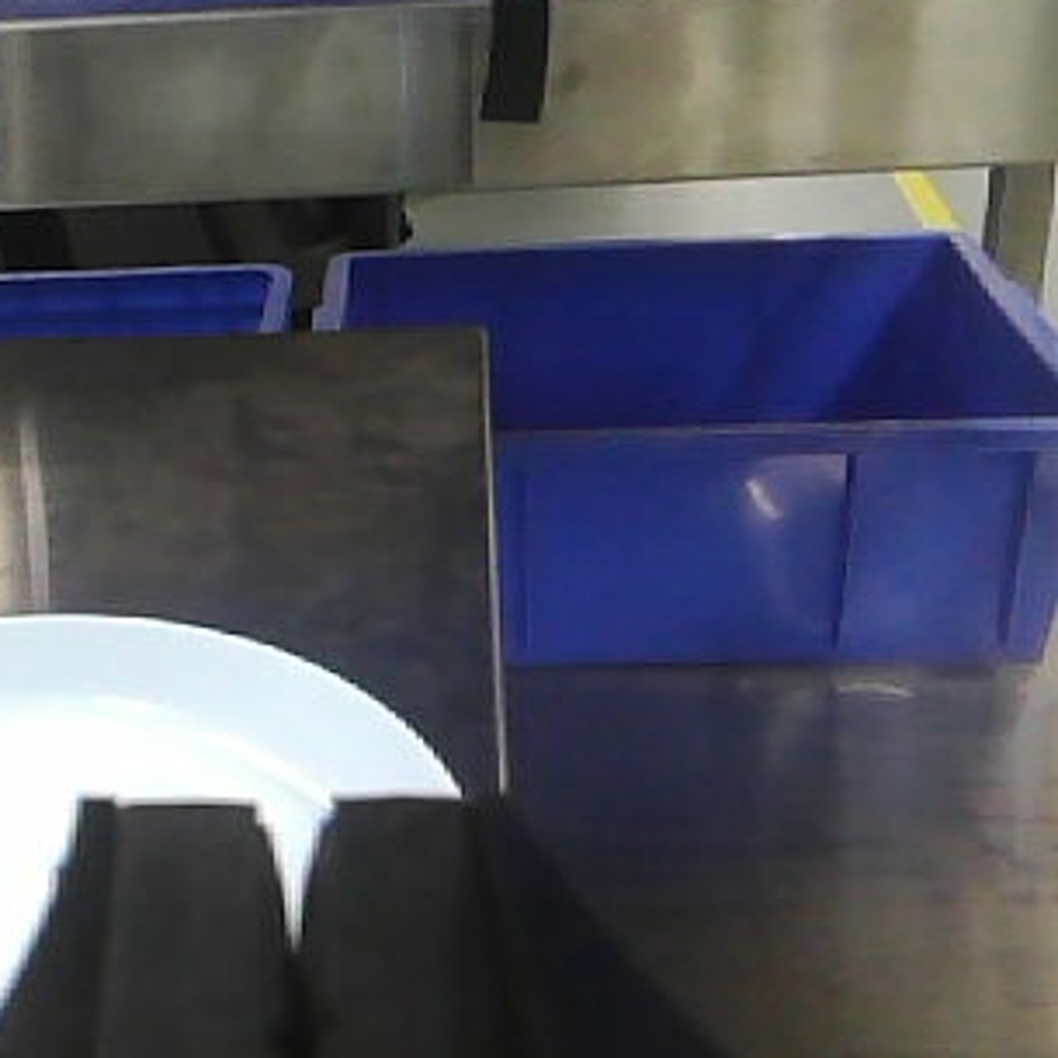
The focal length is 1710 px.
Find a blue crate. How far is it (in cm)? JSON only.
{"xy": [782, 449], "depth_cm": 101.9}
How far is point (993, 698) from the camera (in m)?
1.07
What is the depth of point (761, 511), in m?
1.05
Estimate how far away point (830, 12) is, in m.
0.51
